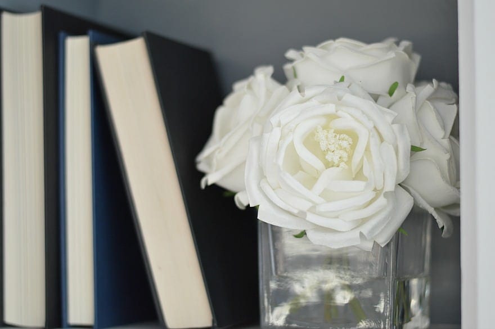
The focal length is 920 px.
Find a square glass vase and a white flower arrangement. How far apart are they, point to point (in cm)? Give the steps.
Square glass vase: pixel (346, 280), depth ≈ 59.2 cm
White flower arrangement: pixel (338, 144), depth ≈ 55.7 cm
Gap across the image ≈ 8.7 cm
Depth gap = 59.2 - 55.7 = 3.5 cm
Total distance = √(gap across the image² + depth gap²) = √(8.7² + 3.5²) = 9.4 cm
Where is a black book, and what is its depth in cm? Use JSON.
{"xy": [52, 145], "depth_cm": 66.1}
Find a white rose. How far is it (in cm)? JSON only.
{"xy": [331, 167], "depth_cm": 56.2}
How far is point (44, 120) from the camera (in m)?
0.66
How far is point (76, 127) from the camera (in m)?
0.66
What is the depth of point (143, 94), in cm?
65.4
